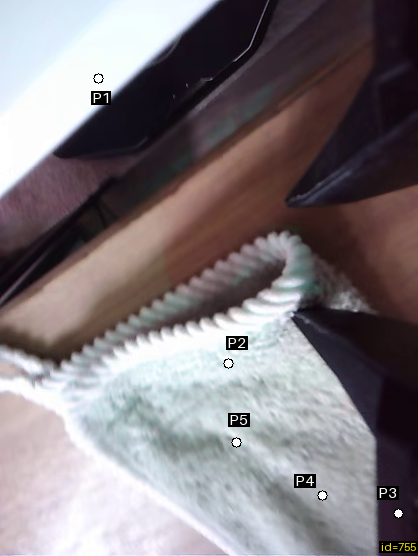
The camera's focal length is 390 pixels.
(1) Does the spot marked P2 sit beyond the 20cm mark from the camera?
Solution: no
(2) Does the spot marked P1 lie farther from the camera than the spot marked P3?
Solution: yes
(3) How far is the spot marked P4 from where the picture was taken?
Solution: The z-distance from the camera to the spot marked P4 is 18.9cm.
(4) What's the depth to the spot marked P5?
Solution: The distance between the lens and the spot marked P5 is 17.9cm.
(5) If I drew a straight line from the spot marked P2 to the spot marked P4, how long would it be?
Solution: The distance from the spot marked P2 to the spot marked P4 is 8.9cm.
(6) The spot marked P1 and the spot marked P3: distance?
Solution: The segment joining the spot marked P1 and the spot marked P3 has a length of 12.8cm.
